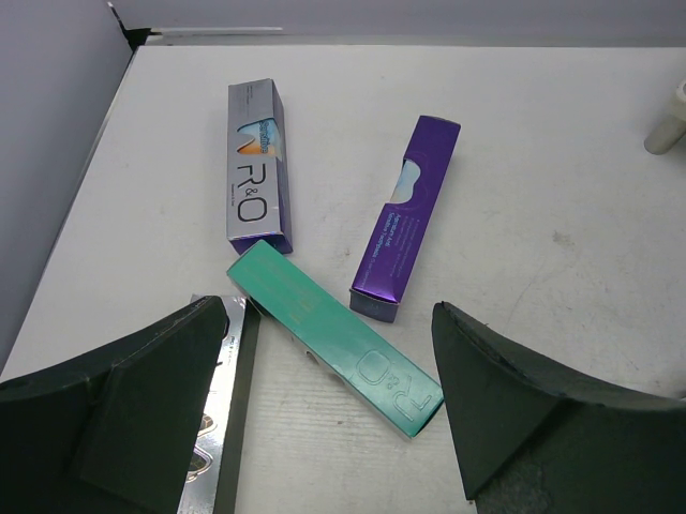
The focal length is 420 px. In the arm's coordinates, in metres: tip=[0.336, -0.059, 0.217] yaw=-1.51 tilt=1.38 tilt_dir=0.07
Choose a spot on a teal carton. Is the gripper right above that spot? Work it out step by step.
Teal carton: at (333, 343)
Where the gripper would land: (349, 407)
Error right in the picture ~ -0.009 m
Error up in the picture ~ 0.036 m
Picture right, in the arm's axes = (cos(yaw), sin(yaw)) = (cos(-1.51), sin(-1.51)) = (0.061, -0.998)
Picture up, in the arm's axes = (-sin(yaw), cos(yaw)) = (0.998, 0.061)
Move = error right * picture right + error up * picture up = -0.009 * (0.061, -0.998) + 0.036 * (0.998, 0.061) = (0.035, 0.011) m
Goal = tip + move = (0.336, -0.059) + (0.035, 0.011) = (0.371, -0.048) m
Distance to move = sqrt(0.035**2 + 0.011**2) = 0.037 m
Lined up (within 0.02 m)? 0.037 >= 0.02, so no
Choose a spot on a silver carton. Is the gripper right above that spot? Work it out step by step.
Silver carton: at (259, 165)
Where the gripper would land: (349, 407)
Error right in the picture ~ -0.081 m
Error up in the picture ~ 0.204 m
Picture right, in the arm's axes = (cos(yaw), sin(yaw)) = (cos(-1.51), sin(-1.51)) = (0.061, -0.998)
Picture up, in the arm's axes = (-sin(yaw), cos(yaw)) = (0.998, 0.061)
Move = error right * picture right + error up * picture up = -0.081 * (0.061, -0.998) + 0.204 * (0.998, 0.061) = (0.199, 0.093) m
Goal = tip + move = (0.336, -0.059) + (0.199, 0.093) = (0.535, 0.034) m
Distance to move = sqrt(0.199**2 + 0.093**2) = 0.220 m
Lined up (within 0.02 m)? 0.220 >= 0.02, so no
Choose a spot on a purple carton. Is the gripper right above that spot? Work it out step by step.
Purple carton: at (407, 220)
Where the gripper would land: (349, 407)
Error right in the picture ~ 0.049 m
Error up in the picture ~ 0.137 m
Picture right, in the arm's axes = (cos(yaw), sin(yaw)) = (cos(-1.51), sin(-1.51)) = (0.061, -0.998)
Picture up, in the arm's axes = (-sin(yaw), cos(yaw)) = (0.998, 0.061)
Move = error right * picture right + error up * picture up = 0.049 * (0.061, -0.998) + 0.137 * (0.998, 0.061) = (0.140, -0.041) m
Goal = tip + move = (0.336, -0.059) + (0.140, -0.041) = (0.476, -0.100) m
Distance to move = sqrt(0.140**2 + (-0.041)**2) = 0.146 m
Lined up (within 0.02 m)? 0.146 >= 0.02, so no
